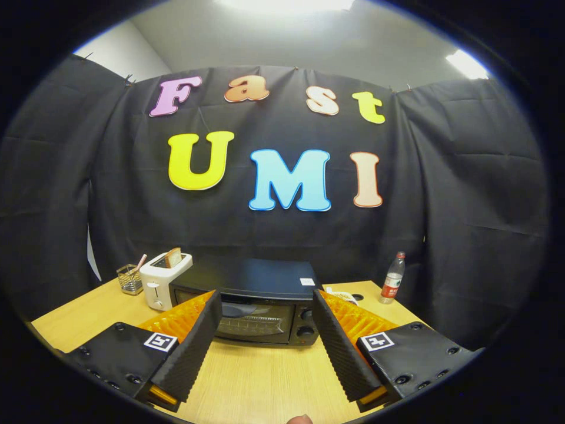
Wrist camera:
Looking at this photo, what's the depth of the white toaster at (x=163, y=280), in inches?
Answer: 15.4
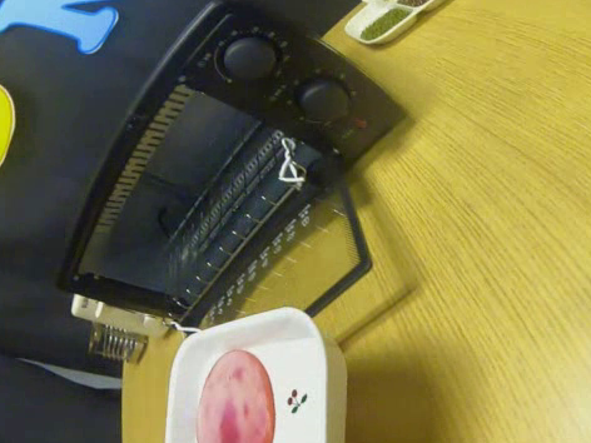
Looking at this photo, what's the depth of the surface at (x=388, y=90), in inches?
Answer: 14.3
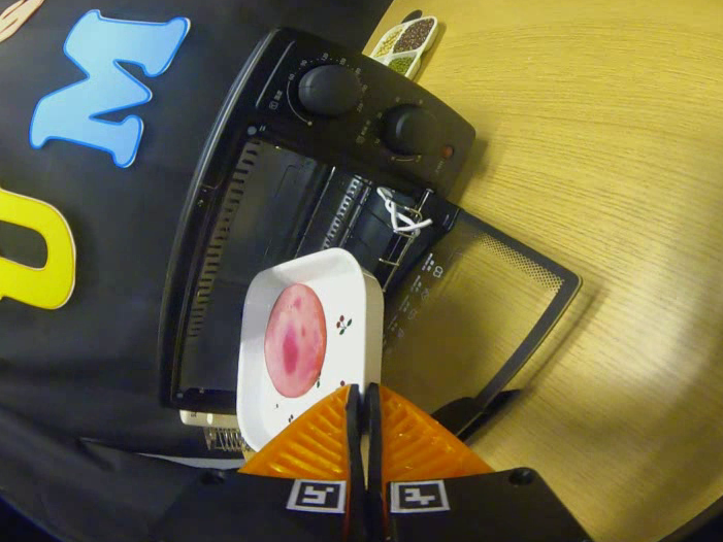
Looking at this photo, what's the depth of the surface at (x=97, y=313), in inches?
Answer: 22.1
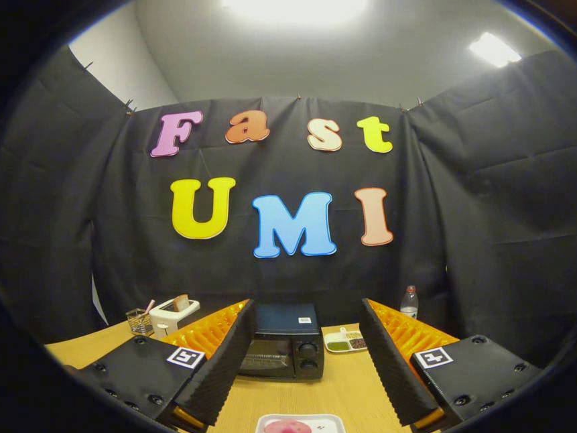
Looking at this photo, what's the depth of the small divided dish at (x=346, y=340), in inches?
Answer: 23.3
